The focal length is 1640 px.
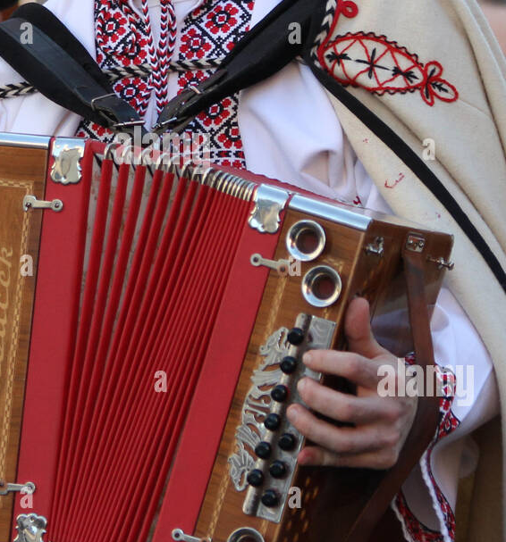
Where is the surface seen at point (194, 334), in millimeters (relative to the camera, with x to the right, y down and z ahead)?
(-79, 85, 2209)

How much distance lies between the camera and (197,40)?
2510 millimetres

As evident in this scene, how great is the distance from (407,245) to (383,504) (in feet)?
1.17

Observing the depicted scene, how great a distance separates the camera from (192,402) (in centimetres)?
220

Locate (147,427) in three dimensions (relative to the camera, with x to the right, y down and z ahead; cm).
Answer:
(-14, 21, 223)

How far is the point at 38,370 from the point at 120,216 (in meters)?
0.24

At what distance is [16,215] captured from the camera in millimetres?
2258

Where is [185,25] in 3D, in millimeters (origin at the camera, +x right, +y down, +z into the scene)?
(-104, -382, 2524)

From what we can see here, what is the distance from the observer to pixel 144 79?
99.4 inches

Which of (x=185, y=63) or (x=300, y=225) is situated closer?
(x=300, y=225)

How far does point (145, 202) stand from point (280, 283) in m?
0.24

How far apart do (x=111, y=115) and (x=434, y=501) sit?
73cm

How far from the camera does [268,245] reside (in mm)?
2138

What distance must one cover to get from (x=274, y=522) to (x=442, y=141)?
26.3 inches

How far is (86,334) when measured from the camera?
7.43 ft

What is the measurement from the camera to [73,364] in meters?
2.26

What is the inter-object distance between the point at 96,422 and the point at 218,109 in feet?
1.70

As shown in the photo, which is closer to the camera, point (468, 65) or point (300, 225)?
point (300, 225)

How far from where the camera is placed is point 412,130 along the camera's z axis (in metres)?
2.47

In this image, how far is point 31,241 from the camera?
226 centimetres
